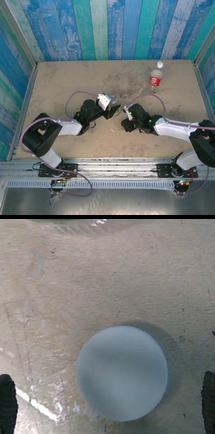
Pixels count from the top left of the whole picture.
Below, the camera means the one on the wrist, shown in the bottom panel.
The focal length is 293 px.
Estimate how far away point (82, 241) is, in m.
0.146
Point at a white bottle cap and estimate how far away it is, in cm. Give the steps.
Position in the image: (121, 372)
Opposite edges: (122, 325), (122, 421)
Size in pixels = 421 - 325 = 96 px
Physical size ≈ 4.0 cm
Depth = focal length · physical size / size in pixels = 293 · 4.0 / 96 = 12.2 cm
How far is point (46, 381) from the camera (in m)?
0.136
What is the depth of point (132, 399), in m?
0.122
